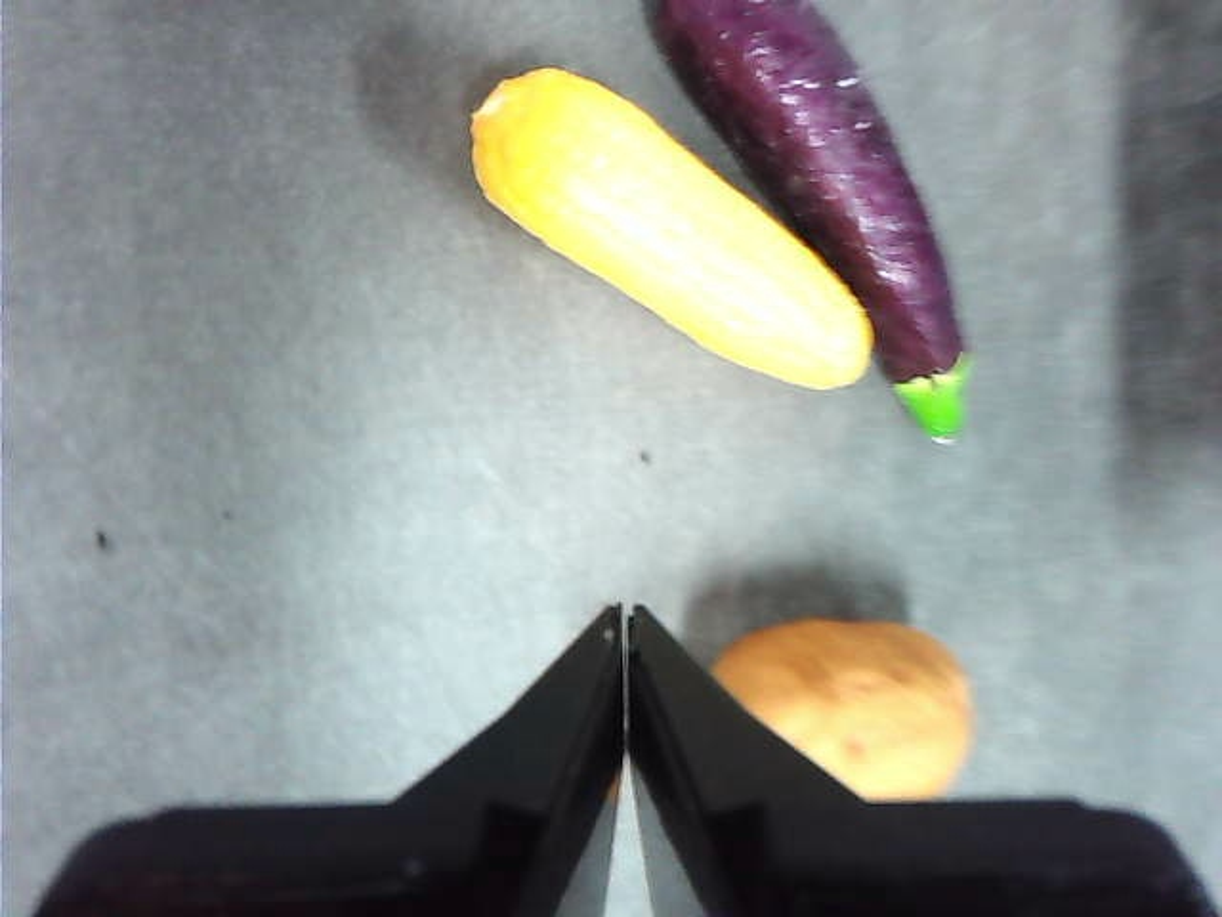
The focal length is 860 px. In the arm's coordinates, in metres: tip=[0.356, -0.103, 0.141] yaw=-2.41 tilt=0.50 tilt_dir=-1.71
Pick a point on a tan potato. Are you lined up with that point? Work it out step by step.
Tan potato: at (867, 696)
Spot straight below the gripper: (456, 534)
Error right in the image ~ 0.109 m
Error up in the image ~ -0.048 m
Image right, in the arm's axes = (cos(yaw), sin(yaw)) = (cos(-2.41), sin(-2.41)) = (-0.744, -0.668)
Image up, in the arm's axes = (-sin(yaw), cos(yaw)) = (0.668, -0.744)
Move = error right * image right + error up * image up = 0.109 * (-0.744, -0.668) + (-0.048) * (0.668, -0.744) = (-0.113, -0.037) m
Target = tip + move = (0.356, -0.103) + (-0.113, -0.037) = (0.243, -0.140) m
Length of the move = sqrt((-0.113)**2 + (-0.037)**2) = 0.119 m
Lined up (within 0.02 m)? 0.119 >= 0.02, so no
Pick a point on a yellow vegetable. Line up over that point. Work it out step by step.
Yellow vegetable: at (579, 167)
Spot straight below the gripper: (456, 534)
Error right in the image ~ 0.024 m
Error up in the image ~ 0.095 m
Image right, in the arm's axes = (cos(yaw), sin(yaw)) = (cos(-2.41), sin(-2.41)) = (-0.744, -0.668)
Image up, in the arm's axes = (-sin(yaw), cos(yaw)) = (0.668, -0.744)
Move = error right * image right + error up * image up = 0.024 * (-0.744, -0.668) + 0.095 * (0.668, -0.744) = (0.046, -0.087) m
Target = tip + move = (0.356, -0.103) + (0.046, -0.087) = (0.402, -0.190) m
Length of the move = sqrt(0.046**2 + (-0.087)**2) = 0.098 m
Lined up before the move (within 0.02 m)? 0.098 >= 0.02, so no
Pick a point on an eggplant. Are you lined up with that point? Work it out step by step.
Eggplant: at (766, 67)
Spot straight below the gripper: (456, 534)
Error right in the image ~ 0.078 m
Error up in the image ~ 0.127 m
Image right, in the arm's axes = (cos(yaw), sin(yaw)) = (cos(-2.41), sin(-2.41)) = (-0.744, -0.668)
Image up, in the arm's axes = (-sin(yaw), cos(yaw)) = (0.668, -0.744)
Move = error right * image right + error up * image up = 0.078 * (-0.744, -0.668) + 0.127 * (0.668, -0.744) = (0.027, -0.147) m
Target = tip + move = (0.356, -0.103) + (0.027, -0.147) = (0.383, -0.250) m
Length of the move = sqrt(0.027**2 + (-0.147)**2) = 0.149 m
Lined up (within 0.02 m)? 0.149 >= 0.02, so no
